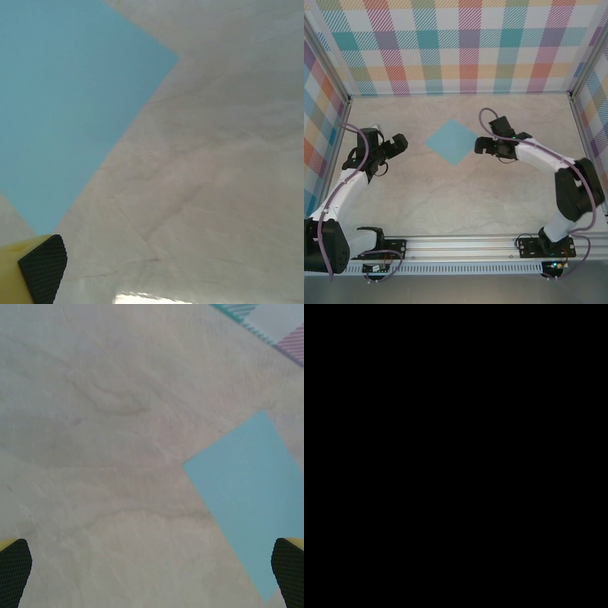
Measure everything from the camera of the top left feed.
<question>How far does the TCP still need to travel forward to reach the level of the paper near (57, 107) in millimetres?</question>
<answer>142</answer>
<question>To center the gripper on the paper near (57, 107), go left or right?</question>
<answer>left</answer>
